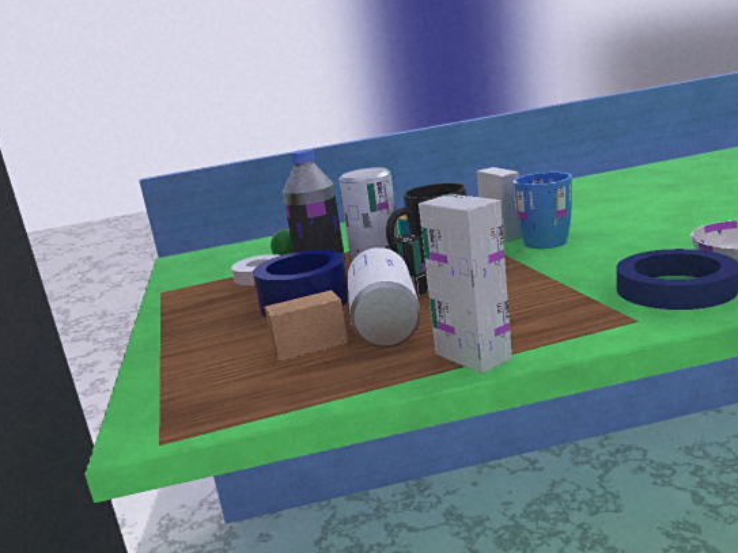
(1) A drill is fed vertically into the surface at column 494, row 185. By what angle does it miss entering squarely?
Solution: 90°.
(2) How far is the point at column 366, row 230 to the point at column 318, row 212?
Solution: 7 centimetres.
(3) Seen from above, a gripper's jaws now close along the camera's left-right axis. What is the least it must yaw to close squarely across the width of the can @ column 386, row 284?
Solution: 0°.
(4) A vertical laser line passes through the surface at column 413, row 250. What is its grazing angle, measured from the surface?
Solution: 1°.
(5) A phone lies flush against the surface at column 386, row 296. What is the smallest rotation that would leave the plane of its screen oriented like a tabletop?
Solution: 90°.
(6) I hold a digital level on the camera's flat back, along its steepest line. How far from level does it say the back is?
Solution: 72°.
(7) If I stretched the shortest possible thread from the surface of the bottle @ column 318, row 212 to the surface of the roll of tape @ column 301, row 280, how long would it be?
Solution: 6 centimetres.
